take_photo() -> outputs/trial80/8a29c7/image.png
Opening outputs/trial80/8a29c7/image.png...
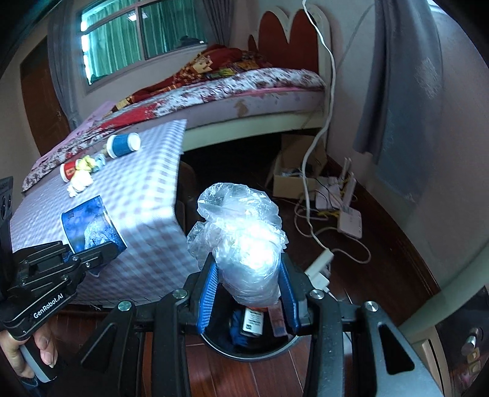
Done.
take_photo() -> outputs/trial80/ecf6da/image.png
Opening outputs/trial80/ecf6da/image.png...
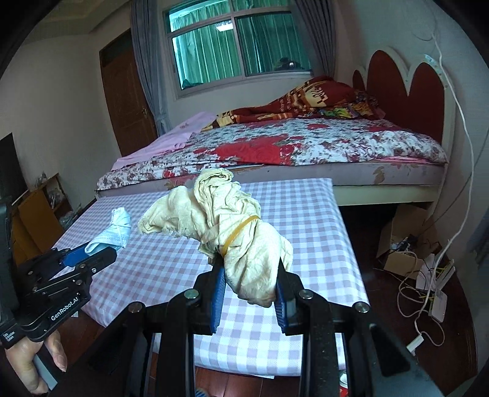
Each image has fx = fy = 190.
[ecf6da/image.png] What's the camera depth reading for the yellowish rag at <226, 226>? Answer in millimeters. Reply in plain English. The yellowish rag at <226, 226> sits about 108 millimeters away.
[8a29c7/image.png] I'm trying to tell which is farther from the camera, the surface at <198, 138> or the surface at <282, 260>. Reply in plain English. The surface at <198, 138>, I'd say.
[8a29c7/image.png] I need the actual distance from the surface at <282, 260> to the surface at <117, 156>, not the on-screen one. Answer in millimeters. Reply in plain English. Somewhere around 534 millimeters.
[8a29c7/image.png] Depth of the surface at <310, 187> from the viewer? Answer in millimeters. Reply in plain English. The surface at <310, 187> sits about 791 millimeters away.
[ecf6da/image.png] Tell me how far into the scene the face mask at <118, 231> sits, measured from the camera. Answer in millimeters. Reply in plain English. Around 164 millimeters.
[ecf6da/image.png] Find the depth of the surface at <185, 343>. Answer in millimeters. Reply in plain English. About 50 millimeters.
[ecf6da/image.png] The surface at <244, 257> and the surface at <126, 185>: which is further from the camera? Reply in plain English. The surface at <126, 185>, I'd say.
